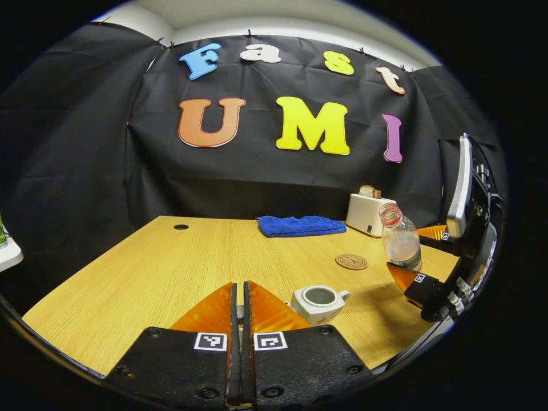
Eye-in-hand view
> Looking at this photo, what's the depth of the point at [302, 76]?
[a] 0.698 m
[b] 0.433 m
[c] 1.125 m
a
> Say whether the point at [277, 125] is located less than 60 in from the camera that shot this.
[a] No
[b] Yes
b
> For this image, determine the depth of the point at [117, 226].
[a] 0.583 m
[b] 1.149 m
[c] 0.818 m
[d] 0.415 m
a
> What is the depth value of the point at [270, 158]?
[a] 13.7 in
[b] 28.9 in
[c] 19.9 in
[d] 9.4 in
b
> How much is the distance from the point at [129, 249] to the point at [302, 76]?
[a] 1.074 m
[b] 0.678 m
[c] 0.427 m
a
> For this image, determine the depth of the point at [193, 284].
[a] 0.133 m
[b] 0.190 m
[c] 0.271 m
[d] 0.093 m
c
